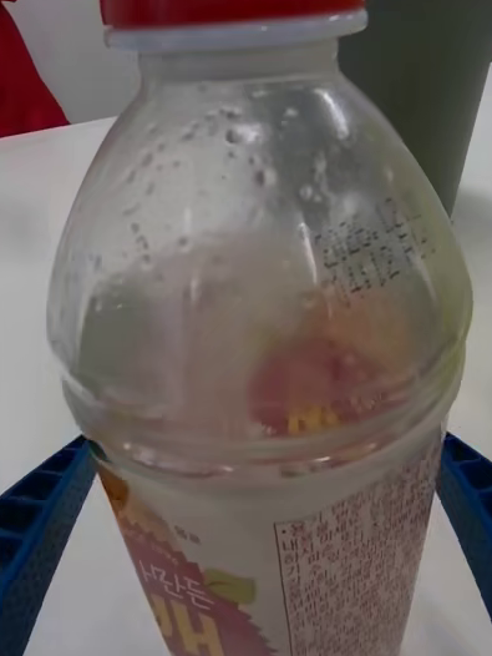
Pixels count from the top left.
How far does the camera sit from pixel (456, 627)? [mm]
170 mm.
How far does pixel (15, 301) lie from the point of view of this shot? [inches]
14.5 in.
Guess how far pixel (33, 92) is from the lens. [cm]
112.2 cm.
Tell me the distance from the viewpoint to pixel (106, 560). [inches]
7.8 in.
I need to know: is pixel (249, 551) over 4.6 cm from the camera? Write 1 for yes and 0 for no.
1
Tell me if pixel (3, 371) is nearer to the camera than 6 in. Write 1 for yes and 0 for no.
0
